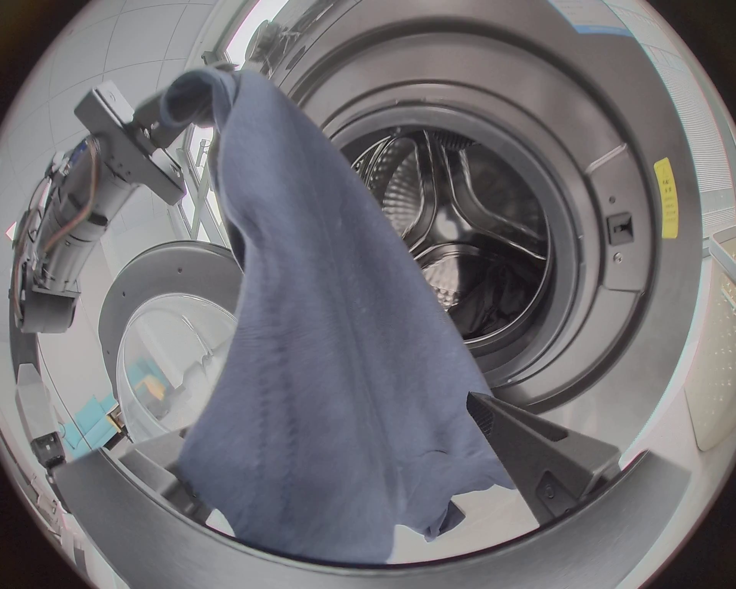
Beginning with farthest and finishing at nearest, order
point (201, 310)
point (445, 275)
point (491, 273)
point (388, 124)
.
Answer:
point (445, 275) > point (491, 273) > point (201, 310) > point (388, 124)

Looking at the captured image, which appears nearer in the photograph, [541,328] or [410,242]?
[541,328]

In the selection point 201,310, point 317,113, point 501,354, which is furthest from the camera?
point 201,310

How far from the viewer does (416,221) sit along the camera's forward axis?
1.445 ft

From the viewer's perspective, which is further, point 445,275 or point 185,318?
point 445,275

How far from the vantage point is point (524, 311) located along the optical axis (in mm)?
204

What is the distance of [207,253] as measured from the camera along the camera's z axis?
24.6 centimetres

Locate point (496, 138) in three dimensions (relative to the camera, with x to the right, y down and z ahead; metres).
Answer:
(0.083, -0.101, 0.095)

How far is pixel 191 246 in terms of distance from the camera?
9.41 inches

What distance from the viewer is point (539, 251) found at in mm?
322

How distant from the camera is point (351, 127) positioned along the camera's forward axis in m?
0.140

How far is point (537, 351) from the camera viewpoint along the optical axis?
145 millimetres

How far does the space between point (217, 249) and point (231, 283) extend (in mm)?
59

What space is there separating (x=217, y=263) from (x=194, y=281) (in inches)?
1.86

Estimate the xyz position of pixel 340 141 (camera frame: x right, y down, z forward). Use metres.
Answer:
(-0.026, -0.136, 0.151)

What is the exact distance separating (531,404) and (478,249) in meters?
0.318

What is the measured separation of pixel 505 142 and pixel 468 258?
1.148 feet

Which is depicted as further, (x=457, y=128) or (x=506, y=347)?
(x=506, y=347)

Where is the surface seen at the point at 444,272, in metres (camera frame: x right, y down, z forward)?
(0.187, -0.052, 0.469)

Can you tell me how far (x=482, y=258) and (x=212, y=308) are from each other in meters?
0.514

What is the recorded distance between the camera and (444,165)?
34.9 centimetres

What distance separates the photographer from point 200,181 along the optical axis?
1768 millimetres

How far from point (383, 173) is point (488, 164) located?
0.762 feet
